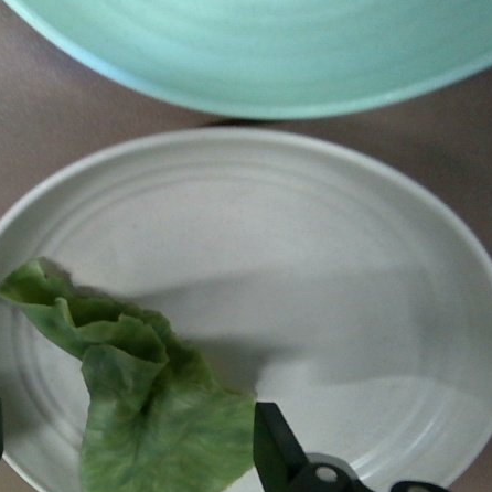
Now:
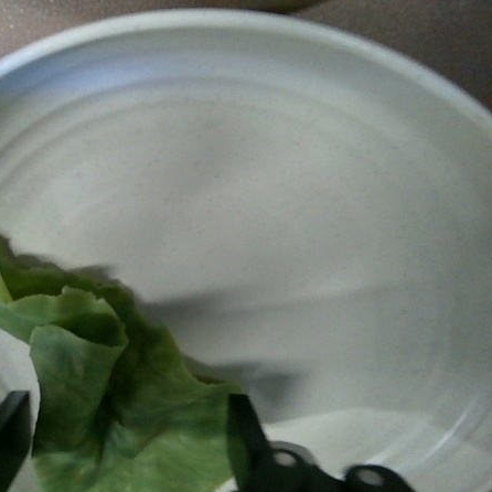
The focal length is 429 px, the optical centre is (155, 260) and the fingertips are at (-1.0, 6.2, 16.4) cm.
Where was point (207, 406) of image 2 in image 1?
[226, 414]
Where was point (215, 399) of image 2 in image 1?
[232, 408]
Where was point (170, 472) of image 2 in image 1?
[190, 471]
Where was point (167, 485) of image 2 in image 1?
[187, 482]
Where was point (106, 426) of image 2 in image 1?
[142, 428]
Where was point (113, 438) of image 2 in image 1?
[147, 439]
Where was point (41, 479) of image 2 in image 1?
[86, 473]
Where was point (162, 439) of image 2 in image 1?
[186, 441]
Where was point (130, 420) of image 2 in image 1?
[163, 424]
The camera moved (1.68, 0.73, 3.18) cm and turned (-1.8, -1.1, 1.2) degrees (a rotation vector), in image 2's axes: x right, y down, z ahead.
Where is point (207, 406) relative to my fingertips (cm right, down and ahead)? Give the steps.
In image 1: (226, 414)
Lens distortion: small
Without the rotation = (226, 414) rotated by (1.8, 1.1, -1.2) degrees = (237, 398)
Shift in x = 237 − 207 = 30 px
Pixels from centre = 237 − 155 = 82 px
Depth = (focal length × move right − pixels from centre × move ahead) ÷ shift = (429 × 1.68 − 82 × 3.18) ÷ 30 = (720.72 − 260.76) ÷ 30 = 459.96 ÷ 30 = 15.3 cm
Right of the camera = (x − centre x) × depth ÷ focal length = (207 − 155) × 15.3 ÷ 429 = 1.9 cm
Down from the camera = (y − centre y) × depth ÷ focal length = (406 − 260) × 15.3 ÷ 429 = 5.2 cm
From the fingertips = (right, down, depth) − fingertips = (1.9, 5.2, 15.3) − (-1.0, 6.2, 16.4) = (2.9, -1.0, -1.1) cm
Is that point where the fingertips would close? maybe
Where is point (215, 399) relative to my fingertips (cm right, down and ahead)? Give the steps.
In image 1: (232, 408)
Lens distortion: small
Without the rotation = (232, 408) rotated by (1.8, 1.1, -1.2) degrees = (243, 392)
Shift in x = 243 − 215 = 28 px
Pixels from centre = 243 − 155 = 88 px
Depth = (focal length × move right − pixels from centre × move ahead) ÷ shift = (429 × 1.68 − 88 × 3.18) ÷ 28 = (720.72 − 279.84) ÷ 28 = 440.88 ÷ 28 = 15.7 cm
Right of the camera = (x − centre x) × depth ÷ focal length = (215 − 155) × 15.7 ÷ 429 = 2.2 cm
Down from the camera = (y − centre y) × depth ÷ focal length = (399 − 260) × 15.7 ÷ 429 = 5.1 cm
From the fingertips = (right, down, depth) − fingertips = (2.2, 5.1, 15.7) − (-1.0, 6.2, 16.4) = (3.2, -1.1, -0.7) cm
Is that point where the fingertips would close? maybe
